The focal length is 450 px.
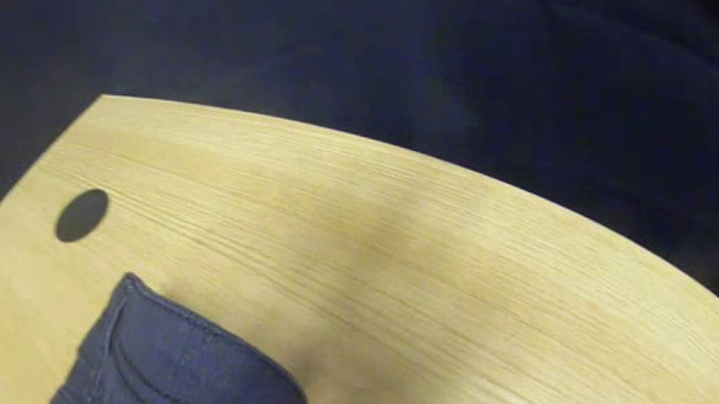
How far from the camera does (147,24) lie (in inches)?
16.70

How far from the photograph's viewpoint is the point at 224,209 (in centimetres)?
26.8

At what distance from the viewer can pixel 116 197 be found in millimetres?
302

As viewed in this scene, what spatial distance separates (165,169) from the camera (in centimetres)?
31.2

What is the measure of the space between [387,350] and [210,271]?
0.369 ft

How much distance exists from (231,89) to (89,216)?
0.283 metres

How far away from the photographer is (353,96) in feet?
1.898

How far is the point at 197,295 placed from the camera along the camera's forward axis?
0.225 m

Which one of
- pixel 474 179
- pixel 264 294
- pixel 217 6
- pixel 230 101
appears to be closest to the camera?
pixel 264 294

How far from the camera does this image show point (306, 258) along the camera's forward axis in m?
0.231

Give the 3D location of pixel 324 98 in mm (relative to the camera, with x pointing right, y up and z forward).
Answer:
(-34, 150, 568)

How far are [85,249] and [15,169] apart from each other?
0.183m

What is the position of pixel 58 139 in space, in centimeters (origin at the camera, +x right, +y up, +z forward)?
(-29.9, 9.4, 38.9)

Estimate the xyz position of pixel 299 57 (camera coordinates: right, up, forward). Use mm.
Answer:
(-54, 202, 527)

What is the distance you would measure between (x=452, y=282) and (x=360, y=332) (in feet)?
0.172

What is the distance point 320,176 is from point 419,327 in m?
0.122

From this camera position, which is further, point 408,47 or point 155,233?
point 408,47

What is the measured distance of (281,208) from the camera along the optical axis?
0.852 ft

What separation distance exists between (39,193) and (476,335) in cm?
38.0

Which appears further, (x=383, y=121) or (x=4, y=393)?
(x=383, y=121)

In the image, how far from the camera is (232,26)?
1.556 feet

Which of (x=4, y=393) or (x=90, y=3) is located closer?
(x=4, y=393)

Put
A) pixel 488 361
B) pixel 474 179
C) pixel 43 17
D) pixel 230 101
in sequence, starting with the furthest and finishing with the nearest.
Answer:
pixel 230 101, pixel 43 17, pixel 474 179, pixel 488 361
